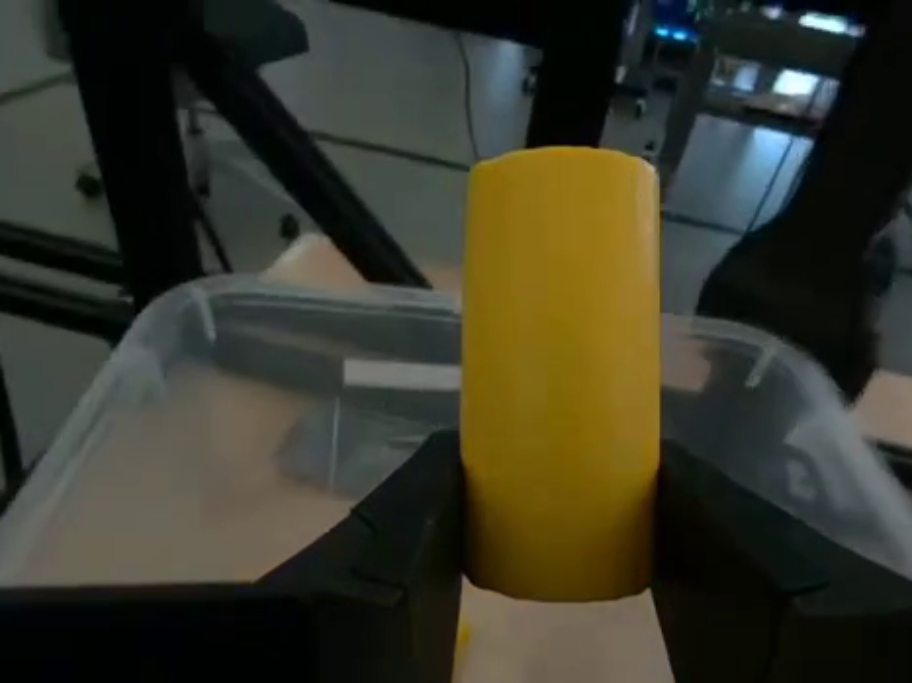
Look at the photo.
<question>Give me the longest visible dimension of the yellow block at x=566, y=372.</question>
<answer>The length of the yellow block at x=566, y=372 is about 58 millimeters.</answer>
